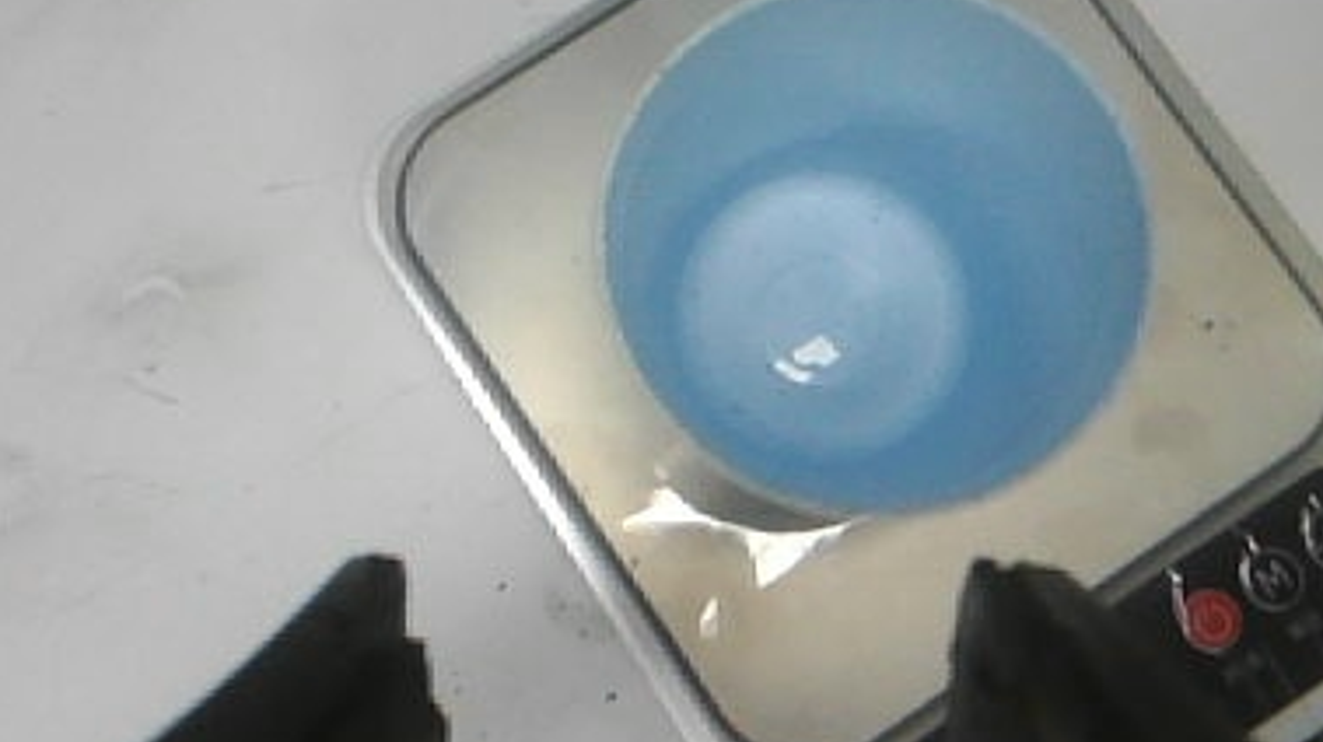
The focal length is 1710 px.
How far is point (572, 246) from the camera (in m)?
0.31
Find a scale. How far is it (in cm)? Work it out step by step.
Position in the image: (1237, 488)
Endpoints: (618, 616), (1269, 197)
Size in the image = √((1269 − 618)² + (616 − 197)²) = 774 px
Real size ≈ 14.2 cm
Depth = focal length × real size / size in the image = 1710 × 14.2 / 774 = 31.4 cm
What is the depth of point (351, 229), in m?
0.35
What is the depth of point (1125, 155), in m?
0.23
